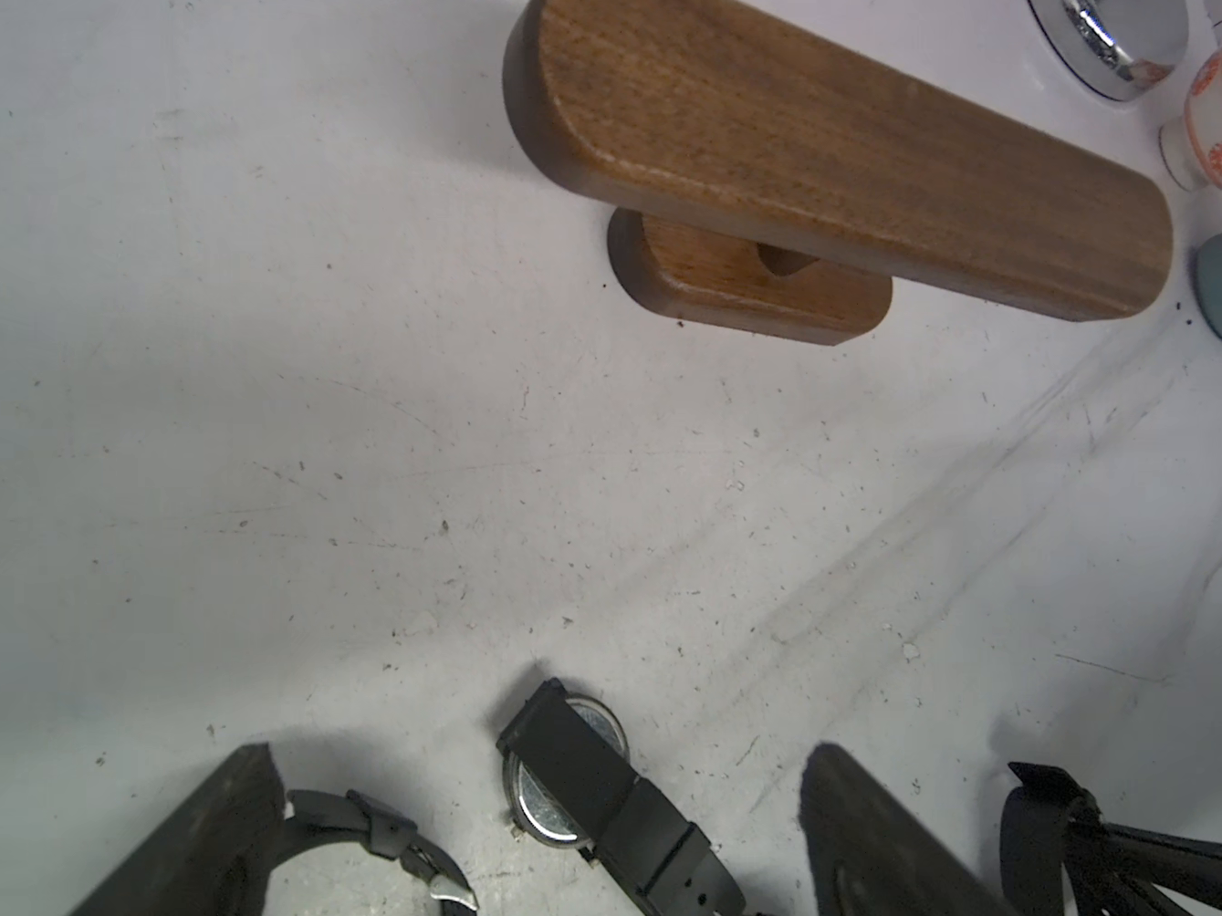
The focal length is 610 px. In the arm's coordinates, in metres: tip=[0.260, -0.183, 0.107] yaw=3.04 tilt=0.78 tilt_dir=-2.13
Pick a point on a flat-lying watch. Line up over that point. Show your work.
Flat-lying watch: at (577, 785)
Where the gripper would land: (401, 678)
Gap right in the picture ≈ 0.046 m
Gap up in the picture ≈ -0.026 m
Picture right, in the arm's axes = (cos(yaw), sin(yaw)) = (cos(3.04), sin(3.04)) = (-0.995, 0.101)
Picture up, in the arm's axes = (-sin(yaw), cos(yaw)) = (-0.101, -0.995)
Move = gap right × picture right + gap up × picture up = 0.046 × (-0.995, 0.101) + (-0.026) × (-0.101, -0.995) = (-0.043, 0.031) m
New position = tip + move = (0.260, -0.183) + (-0.043, 0.031) = (0.217, -0.152) m
Distance to move = √((-0.043)² + 0.031²) = 0.053 m
Lined up to begin with (within 0.02 m)? 0.053 ≥ 0.02, so no
